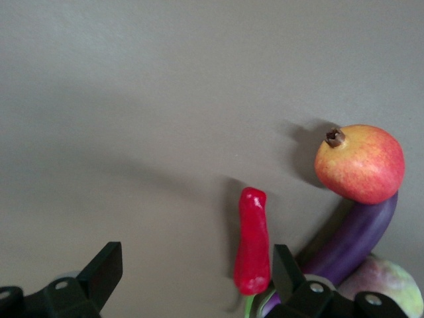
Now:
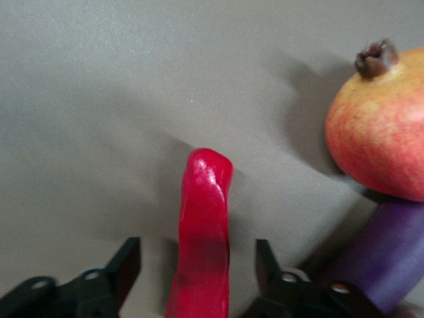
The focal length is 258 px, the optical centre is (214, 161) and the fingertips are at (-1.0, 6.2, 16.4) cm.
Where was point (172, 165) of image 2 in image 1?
[228, 191]
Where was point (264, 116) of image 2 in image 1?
[279, 158]
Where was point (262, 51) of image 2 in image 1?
[274, 122]
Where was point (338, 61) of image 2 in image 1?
[321, 122]
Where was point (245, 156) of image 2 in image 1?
[270, 181]
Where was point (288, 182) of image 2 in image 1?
[298, 194]
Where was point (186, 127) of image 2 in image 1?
[234, 170]
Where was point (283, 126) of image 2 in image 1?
[291, 162]
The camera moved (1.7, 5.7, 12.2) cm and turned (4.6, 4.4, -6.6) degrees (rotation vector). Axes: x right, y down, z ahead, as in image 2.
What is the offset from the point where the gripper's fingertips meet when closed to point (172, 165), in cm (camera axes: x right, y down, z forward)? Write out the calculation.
Same point in image 1: (228, 191)
Lens distortion: small
With the camera's turn undone = (228, 191) rotated by (-4.6, -4.4, 6.6) degrees = (203, 212)
Disparity in y = 212 - 165 = 47 px
Pixels from centre = 212 - 161 = 51 px
Depth = (focal length * move down - pixels from centre * move ahead) / disparity = (258 * 5.7 - 51 * 12.2) / 47 = (1470.6 - 622.2) / 47 = 848.4 / 47 = 18.1 cm
Right of the camera = (x - centre x) * depth / focal length = (172 - 214) * 18.1 / 258 = -2.9 cm
Down from the camera = (y - centre y) * depth / focal length = (165 - 161) * 18.1 / 258 = 0.3 cm
Offset = (right, down, depth) - fingertips = (-2.9, 0.3, 18.1) - (-1.0, 6.2, 16.4) = (-1.9, -5.9, 1.7) cm
Between the fingers? no
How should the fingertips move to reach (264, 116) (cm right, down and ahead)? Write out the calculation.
Same point in image 1: (279, 158)
Lens distortion: small
With the camera's turn undone = (279, 158) rotated by (-4.6, -4.4, 6.6) degrees = (257, 185)
Disparity in y = 185 - 116 = 69 px
Pixels from centre = 185 - 161 = 24 px
Depth = (focal length * move down - pixels from centre * move ahead) / disparity = (258 * 5.7 - 24 * 12.2) / 69 = (1470.6 - 292.8) / 69 = 1177.8 / 69 = 17.1 cm
Right of the camera = (x - centre x) * depth / focal length = (264 - 214) * 17.1 / 258 = 3.3 cm
Down from the camera = (y - centre y) * depth / focal length = (116 - 161) * 17.1 / 258 = -3.0 cm
Offset = (right, down, depth) - fingertips = (3.3, -3.0, 17.1) - (-1.0, 6.2, 16.4) = (4.3, -9.2, 0.7) cm
Between the fingers? no
